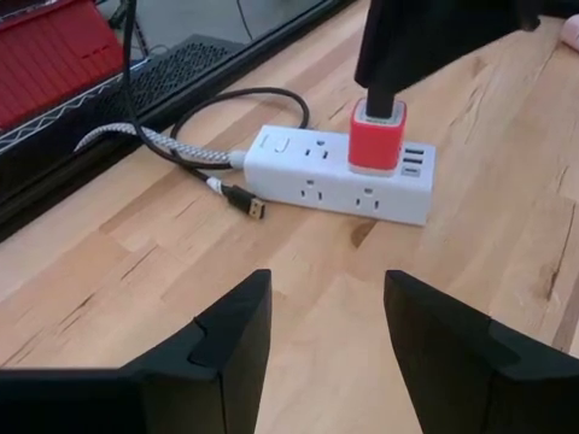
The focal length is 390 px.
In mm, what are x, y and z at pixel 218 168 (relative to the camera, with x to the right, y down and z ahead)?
(-58, -41, 326)

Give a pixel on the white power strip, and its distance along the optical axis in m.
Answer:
(329,176), 0.263 m

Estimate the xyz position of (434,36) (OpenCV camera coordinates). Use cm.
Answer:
(7.1, -8.7, 18.8)

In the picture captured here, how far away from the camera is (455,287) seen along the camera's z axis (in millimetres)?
240

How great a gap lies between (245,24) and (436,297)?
2.515m

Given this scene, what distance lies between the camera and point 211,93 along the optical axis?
1.358 ft

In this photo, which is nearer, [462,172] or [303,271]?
[303,271]

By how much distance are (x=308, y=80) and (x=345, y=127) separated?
0.096 meters

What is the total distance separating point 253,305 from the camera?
0.080 meters

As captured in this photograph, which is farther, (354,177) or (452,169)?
(452,169)

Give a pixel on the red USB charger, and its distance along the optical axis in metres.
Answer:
(378, 135), 0.231 metres

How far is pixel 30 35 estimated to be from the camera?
103.7 centimetres

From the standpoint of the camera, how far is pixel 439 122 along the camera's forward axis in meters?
0.353

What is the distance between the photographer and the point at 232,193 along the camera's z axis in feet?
0.976

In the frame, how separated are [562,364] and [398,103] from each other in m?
0.204

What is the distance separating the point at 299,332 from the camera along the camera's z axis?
0.229m

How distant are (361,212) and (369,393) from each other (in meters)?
0.124

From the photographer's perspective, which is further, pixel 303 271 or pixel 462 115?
pixel 462 115

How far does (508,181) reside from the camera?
297 millimetres
